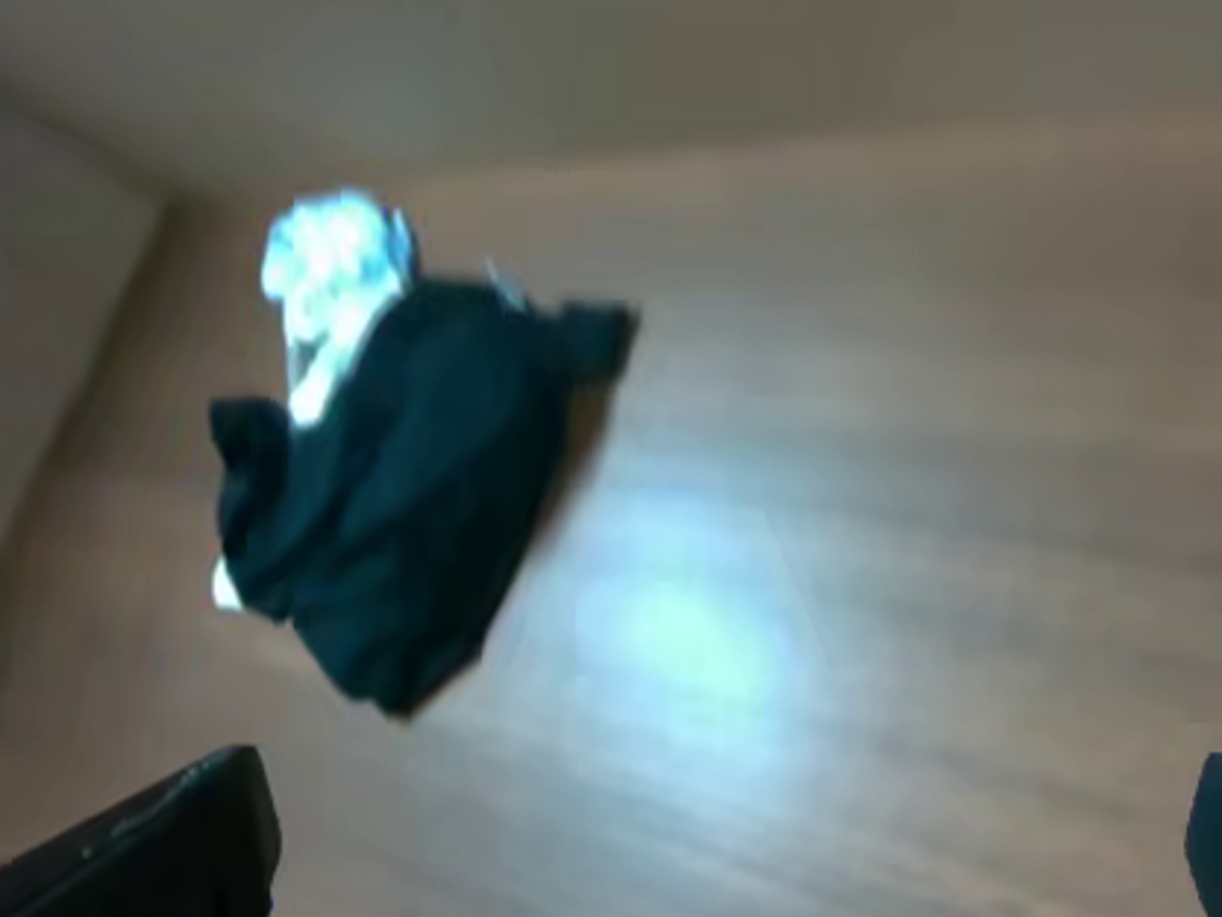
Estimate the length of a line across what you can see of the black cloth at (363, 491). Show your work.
Actual size ≈ 23.0 cm
Endpoints: (296, 626), (468, 282)
Apparent size = √((468 − 296)² + (626 − 282)²) = 385 px
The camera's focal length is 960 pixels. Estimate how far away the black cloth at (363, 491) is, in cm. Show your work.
Depth = focal length × actual size / apparent size = 960 × 23.0 / 385 = 57.4 cm
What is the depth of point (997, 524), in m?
0.433
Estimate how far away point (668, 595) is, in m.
0.501
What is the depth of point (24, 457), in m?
0.851
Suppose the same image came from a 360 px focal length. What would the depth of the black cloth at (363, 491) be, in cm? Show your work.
Depth = focal length × actual size / apparent size = 360 × 23.0 / 385 = 21.5 cm
